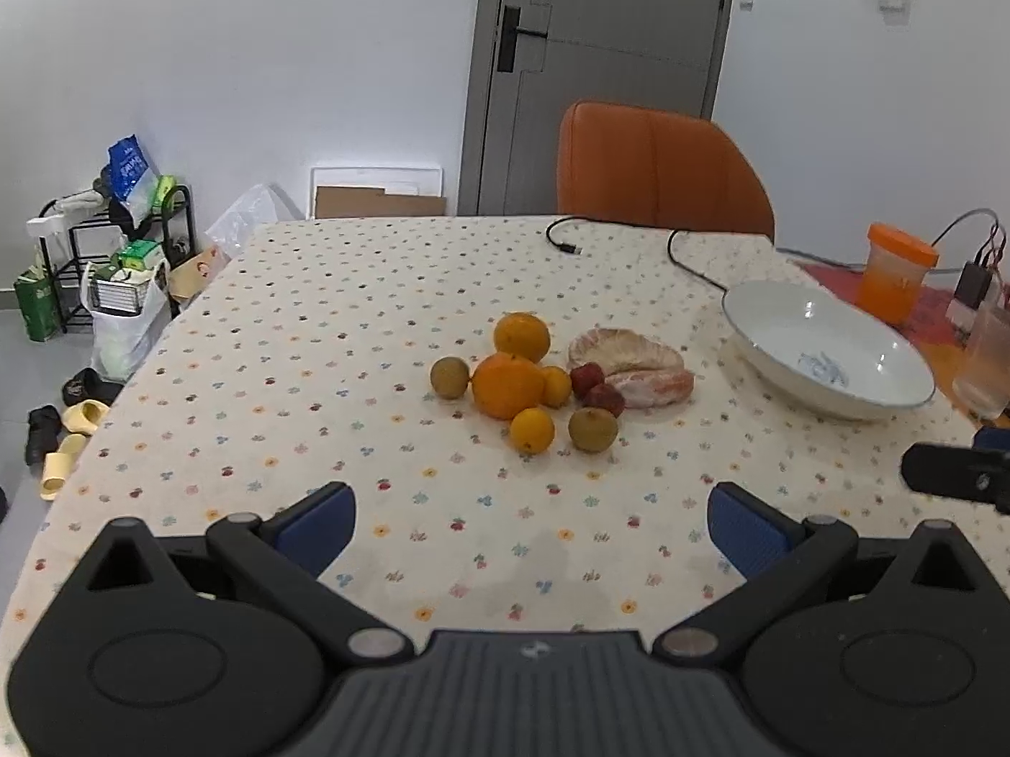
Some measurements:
> Viewing this image upside down (turned, not mirrored), which side of the small yellow-green round fruit at 594,429 is the orange-lidded jar on, right or left?
left
> When handing tools across in bottom-to-top image order, which of the orange-lidded jar or the small yellow-green round fruit at 594,429 passes over last?
the orange-lidded jar
> Which would a lidar pulse from the camera bounce back from later: the small yellow-green round fruit at 594,429 or the orange-lidded jar?
the orange-lidded jar
> Right or left: which direction should I push the white bowl at 829,355 to close its gap with the photo's centre line?
left
> Which of the orange-lidded jar or the small yellow-green round fruit at 594,429 could a straight wire from the camera reach only using the longer length?
the orange-lidded jar
> If the hand sits mid-frame, which side of it, left or right, has less room to spare because of the white bowl at 829,355?
right
